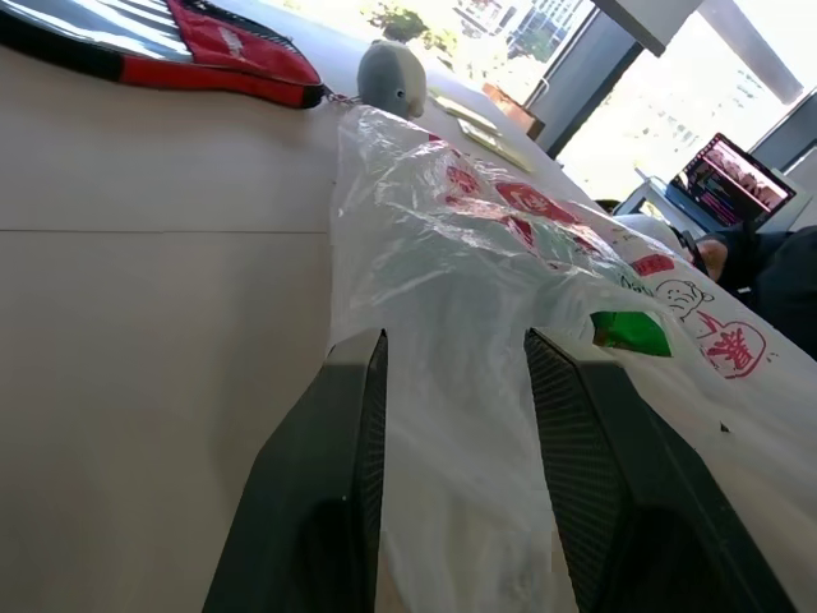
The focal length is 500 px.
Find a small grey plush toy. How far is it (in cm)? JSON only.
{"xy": [389, 73], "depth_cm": 49.6}
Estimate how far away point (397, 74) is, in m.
0.495
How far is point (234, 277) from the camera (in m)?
0.242
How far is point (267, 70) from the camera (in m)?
0.402
